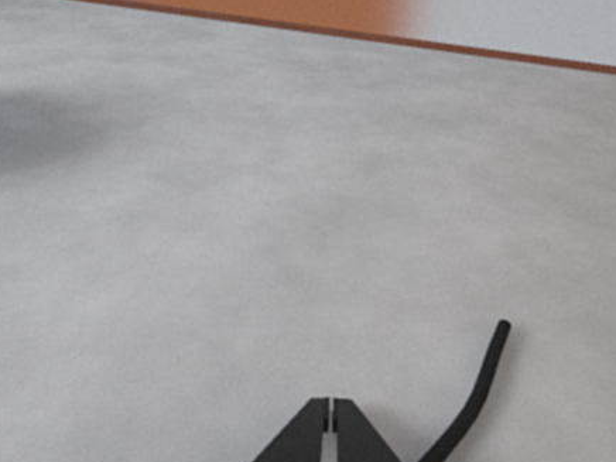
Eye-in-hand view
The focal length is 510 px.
how far away is the spot at pixel [324, 322] from the camera in this shot 7.6 in
is the spot at pixel [399, 393] more distant from the lens than the spot at pixel [85, 33]
(yes/no) No
How far is the spot at pixel [540, 284] located from the spot at pixel [332, 328]? 3.9 in
If I drew a straight line from the spot at pixel [324, 322] to the spot at pixel [399, 393], how long would it be? 1.7 in
Can you tell me whether the spot at pixel [175, 349] or the spot at pixel [540, 284] is closer to the camera? The spot at pixel [175, 349]
camera to the spot at pixel [541, 284] distance pls 8.5 in
Distance of the spot at pixel [332, 328] from the lens? 7.5 in
